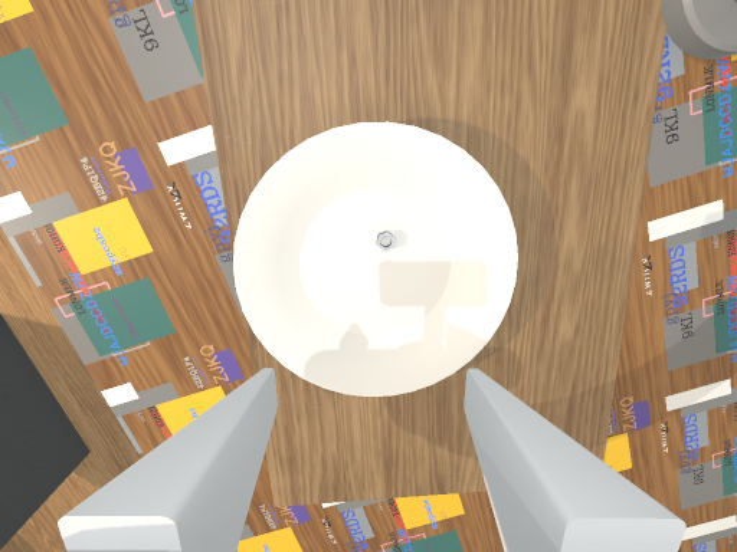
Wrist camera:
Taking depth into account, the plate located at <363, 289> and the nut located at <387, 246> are 4.0 cm apart.
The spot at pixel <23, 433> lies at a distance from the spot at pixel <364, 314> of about 152.9 cm.
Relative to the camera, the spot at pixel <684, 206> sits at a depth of 29.2 cm.
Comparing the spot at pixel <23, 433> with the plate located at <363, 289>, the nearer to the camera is the plate located at <363, 289>.
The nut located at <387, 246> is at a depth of 28.3 cm.
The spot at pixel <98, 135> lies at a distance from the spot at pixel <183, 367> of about 18.5 cm.
